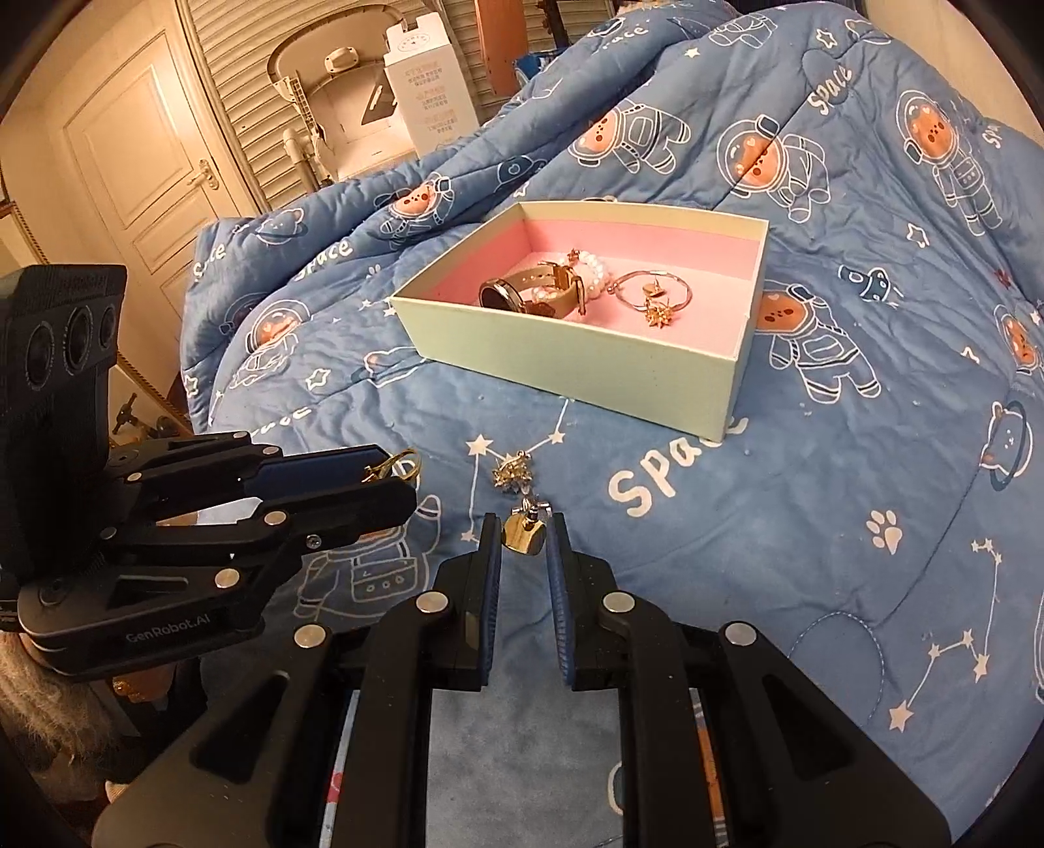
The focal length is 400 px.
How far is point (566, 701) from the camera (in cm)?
11.2
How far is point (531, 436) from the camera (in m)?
0.195
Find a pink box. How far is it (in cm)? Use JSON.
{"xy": [676, 375], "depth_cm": 15.1}
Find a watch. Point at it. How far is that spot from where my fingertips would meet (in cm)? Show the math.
Where the fingertips would meet: at (524, 531), depth ≈ 12.9 cm
Watch: at (560, 299), depth ≈ 22.6 cm
Forward = object depth − fingertip depth = 22.6 − 12.9 = 9.7 cm
Right of the fingertips ≈ 2.2 cm
Down from the fingertips ≈ -10.8 cm
Total distance = √(forward² + right² + down²) = √(9.7² + 2.2² + (-10.8)²) = 14.7 cm
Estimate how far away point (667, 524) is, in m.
0.149
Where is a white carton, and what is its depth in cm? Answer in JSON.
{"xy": [444, 122], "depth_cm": 51.2}
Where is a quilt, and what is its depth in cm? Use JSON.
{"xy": [741, 528], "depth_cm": 13.7}
